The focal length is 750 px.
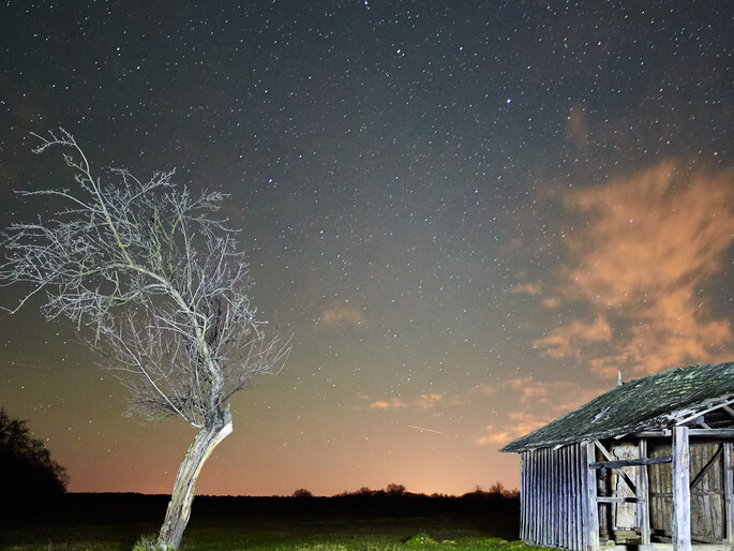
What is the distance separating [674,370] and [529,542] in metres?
7.19

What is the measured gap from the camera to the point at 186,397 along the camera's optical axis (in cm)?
2140

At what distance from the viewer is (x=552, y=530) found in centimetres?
2225

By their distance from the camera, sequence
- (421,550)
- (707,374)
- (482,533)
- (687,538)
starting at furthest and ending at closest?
(482,533) → (421,550) → (707,374) → (687,538)

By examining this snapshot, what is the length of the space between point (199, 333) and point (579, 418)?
12.0 meters

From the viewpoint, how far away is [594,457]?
20.4 meters

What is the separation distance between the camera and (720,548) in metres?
20.4

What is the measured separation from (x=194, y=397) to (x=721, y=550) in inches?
600

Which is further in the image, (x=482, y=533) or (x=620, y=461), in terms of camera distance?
(x=482, y=533)

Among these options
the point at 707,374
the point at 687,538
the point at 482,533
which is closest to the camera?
the point at 687,538

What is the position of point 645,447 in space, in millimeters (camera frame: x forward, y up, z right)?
(20291, -4740, 7660)

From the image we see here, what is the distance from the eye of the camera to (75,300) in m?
20.4

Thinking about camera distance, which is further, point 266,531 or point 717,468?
point 266,531

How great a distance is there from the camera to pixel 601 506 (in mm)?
22747

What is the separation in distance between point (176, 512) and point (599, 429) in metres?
11.6

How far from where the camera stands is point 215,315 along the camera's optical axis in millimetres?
21827

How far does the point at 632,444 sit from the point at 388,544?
399 inches

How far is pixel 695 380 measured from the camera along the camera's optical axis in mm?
20047

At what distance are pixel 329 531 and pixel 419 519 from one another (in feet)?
48.4

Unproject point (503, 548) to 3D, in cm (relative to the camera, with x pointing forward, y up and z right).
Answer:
(2341, -850, 426)

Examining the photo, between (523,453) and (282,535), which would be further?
(282,535)

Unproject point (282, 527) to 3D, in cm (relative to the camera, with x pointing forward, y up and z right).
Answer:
(4331, -1420, -469)

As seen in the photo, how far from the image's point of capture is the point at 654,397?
20.2 m
